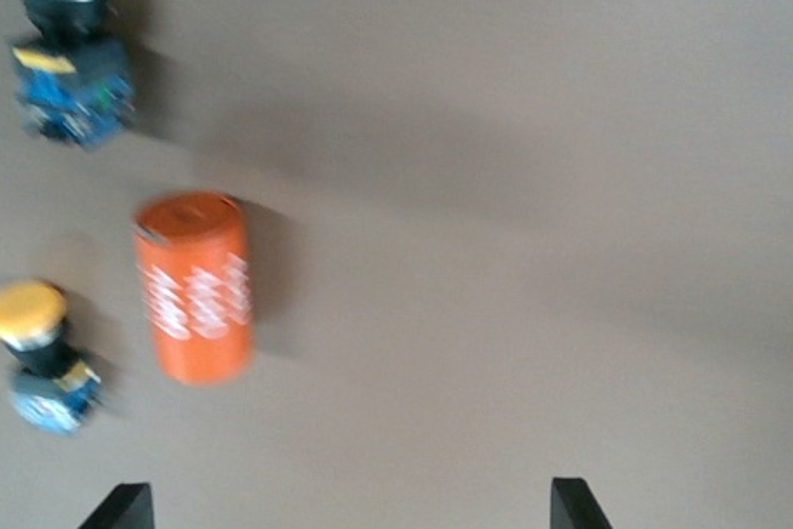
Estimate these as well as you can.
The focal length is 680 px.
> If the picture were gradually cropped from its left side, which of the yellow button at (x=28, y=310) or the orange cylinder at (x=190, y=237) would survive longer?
the orange cylinder
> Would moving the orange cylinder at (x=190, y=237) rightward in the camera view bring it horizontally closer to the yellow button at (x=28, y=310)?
no
